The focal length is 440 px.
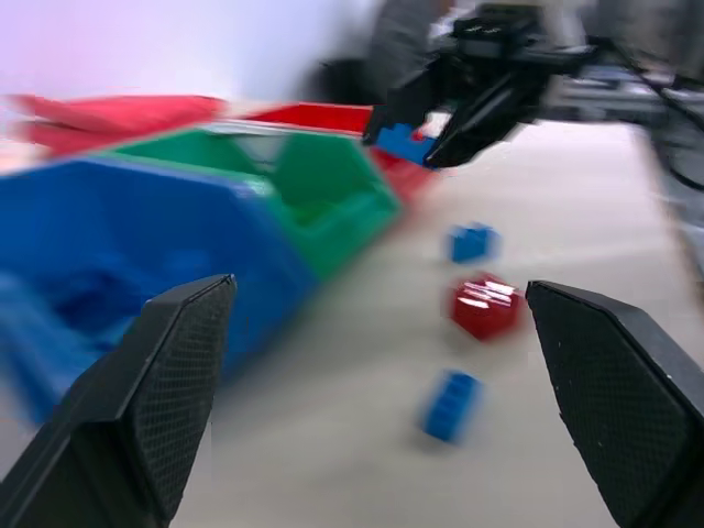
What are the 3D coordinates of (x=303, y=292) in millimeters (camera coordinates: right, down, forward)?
(-25, 13, 219)

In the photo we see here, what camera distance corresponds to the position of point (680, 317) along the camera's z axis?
0.245 meters

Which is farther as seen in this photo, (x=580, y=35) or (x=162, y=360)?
(x=580, y=35)

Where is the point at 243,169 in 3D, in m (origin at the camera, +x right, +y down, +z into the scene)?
(-0.091, -0.081, 0.364)

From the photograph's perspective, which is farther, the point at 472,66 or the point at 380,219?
the point at 380,219

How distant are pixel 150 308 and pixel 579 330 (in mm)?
77

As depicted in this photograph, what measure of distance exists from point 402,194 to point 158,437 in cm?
28.5

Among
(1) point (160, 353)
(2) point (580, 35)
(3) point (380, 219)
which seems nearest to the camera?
(1) point (160, 353)

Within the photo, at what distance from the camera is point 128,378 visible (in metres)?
0.060

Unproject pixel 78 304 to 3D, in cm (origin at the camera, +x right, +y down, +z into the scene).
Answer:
(-16.2, 2.3, 25.5)

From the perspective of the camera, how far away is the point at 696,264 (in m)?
0.298

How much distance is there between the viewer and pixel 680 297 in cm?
26.3

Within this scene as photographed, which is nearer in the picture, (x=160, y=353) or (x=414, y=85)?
(x=160, y=353)

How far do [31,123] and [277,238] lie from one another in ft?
1.861

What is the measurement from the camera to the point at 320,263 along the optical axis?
0.778 feet

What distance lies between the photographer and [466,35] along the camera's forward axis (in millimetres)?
223

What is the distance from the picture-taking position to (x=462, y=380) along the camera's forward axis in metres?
0.191

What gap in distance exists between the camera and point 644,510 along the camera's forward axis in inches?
2.47

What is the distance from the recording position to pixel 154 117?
532mm

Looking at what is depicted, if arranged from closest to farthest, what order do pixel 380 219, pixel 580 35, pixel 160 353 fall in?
pixel 160 353, pixel 580 35, pixel 380 219

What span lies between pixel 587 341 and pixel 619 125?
2.422ft

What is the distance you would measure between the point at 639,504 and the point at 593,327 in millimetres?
28
